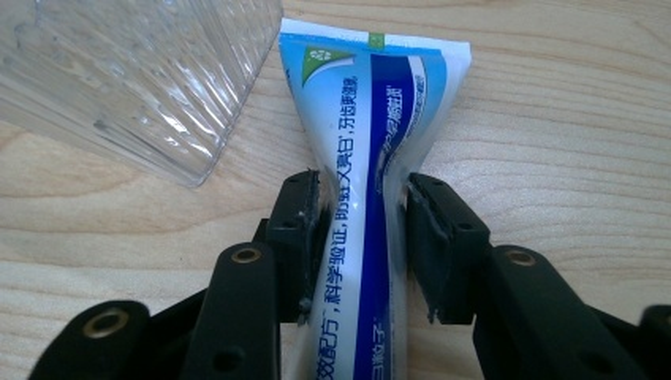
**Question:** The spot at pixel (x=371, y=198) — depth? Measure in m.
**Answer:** 0.081

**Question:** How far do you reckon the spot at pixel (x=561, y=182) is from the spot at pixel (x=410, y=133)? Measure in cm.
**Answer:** 6.2

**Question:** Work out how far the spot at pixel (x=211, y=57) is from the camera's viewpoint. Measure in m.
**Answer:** 0.094

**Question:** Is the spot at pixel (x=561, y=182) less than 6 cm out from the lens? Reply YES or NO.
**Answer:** NO

